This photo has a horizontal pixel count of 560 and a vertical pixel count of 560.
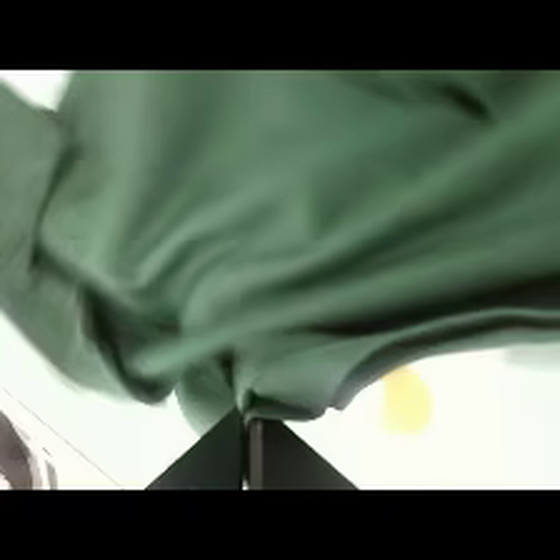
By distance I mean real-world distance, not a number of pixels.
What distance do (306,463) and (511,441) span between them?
12.9cm

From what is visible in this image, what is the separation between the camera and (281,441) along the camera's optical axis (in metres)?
0.160

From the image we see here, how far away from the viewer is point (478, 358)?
9.28 inches

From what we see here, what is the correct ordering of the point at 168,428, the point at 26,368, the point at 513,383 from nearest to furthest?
the point at 513,383, the point at 168,428, the point at 26,368

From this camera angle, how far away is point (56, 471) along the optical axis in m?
0.626

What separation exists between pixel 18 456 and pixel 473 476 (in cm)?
55.7

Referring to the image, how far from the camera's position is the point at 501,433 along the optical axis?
0.236 m

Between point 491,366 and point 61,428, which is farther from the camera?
point 61,428

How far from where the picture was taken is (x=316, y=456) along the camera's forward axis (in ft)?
0.494

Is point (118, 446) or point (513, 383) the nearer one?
point (513, 383)

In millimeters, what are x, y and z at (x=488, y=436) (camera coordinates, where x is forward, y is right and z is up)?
(240, 103, -52)

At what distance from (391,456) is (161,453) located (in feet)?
0.719

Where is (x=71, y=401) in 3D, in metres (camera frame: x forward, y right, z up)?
(0.549, -0.165, -0.086)

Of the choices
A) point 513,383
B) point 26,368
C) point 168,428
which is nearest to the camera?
point 513,383

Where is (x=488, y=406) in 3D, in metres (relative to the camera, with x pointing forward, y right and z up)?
(0.237, 0.101, -0.039)

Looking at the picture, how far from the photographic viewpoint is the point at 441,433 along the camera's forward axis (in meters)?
0.257

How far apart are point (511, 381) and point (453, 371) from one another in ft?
0.079

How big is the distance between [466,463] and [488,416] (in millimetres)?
27

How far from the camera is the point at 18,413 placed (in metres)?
0.657

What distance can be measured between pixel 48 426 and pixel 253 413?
47.7 cm

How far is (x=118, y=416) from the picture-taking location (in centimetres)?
48.4

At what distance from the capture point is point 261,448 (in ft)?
0.530

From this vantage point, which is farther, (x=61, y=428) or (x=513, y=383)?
(x=61, y=428)
